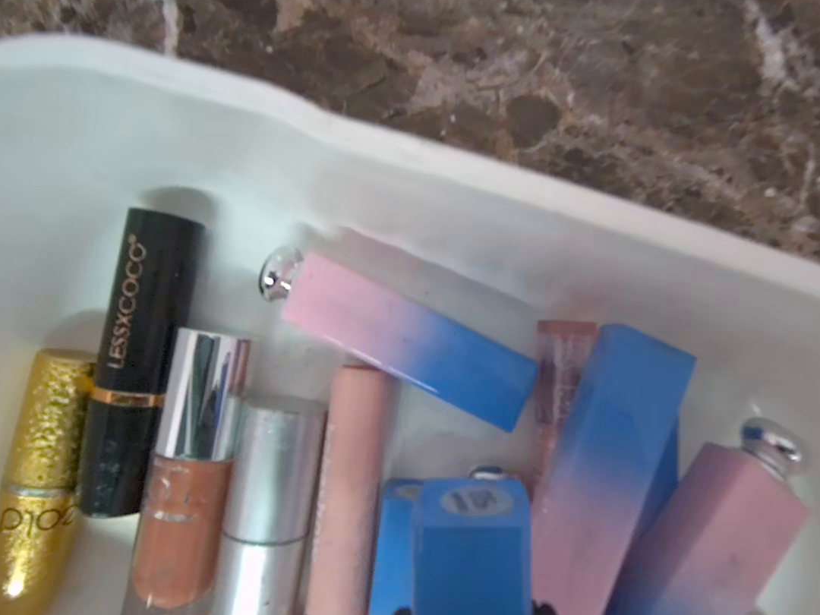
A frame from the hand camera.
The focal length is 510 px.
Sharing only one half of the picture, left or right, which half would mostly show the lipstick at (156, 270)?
left
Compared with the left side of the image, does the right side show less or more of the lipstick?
less
